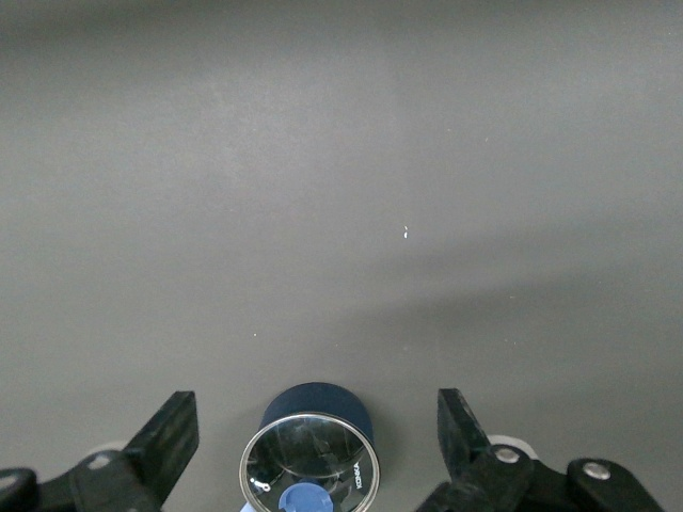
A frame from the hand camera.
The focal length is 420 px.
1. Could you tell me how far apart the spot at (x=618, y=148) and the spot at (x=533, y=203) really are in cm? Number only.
12
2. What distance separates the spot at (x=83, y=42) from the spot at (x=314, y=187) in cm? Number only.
32
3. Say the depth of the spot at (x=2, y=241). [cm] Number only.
53
